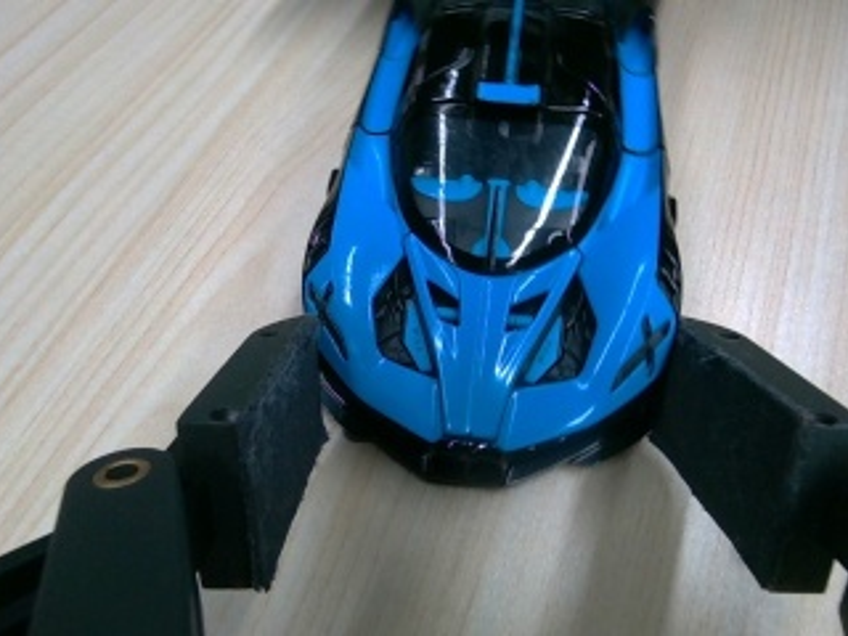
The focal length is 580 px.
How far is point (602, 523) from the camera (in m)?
0.105
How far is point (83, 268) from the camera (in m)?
0.134
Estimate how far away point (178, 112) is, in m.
0.156
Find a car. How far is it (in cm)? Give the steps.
Location: (491, 268)
Endpoints: (308, 242), (674, 242)
Apparent size = 674 - 308 = 366 px
True size ≈ 6.0 cm
Depth = focal length * true size / apparent size = 580 * 6.0 / 366 = 9.5 cm
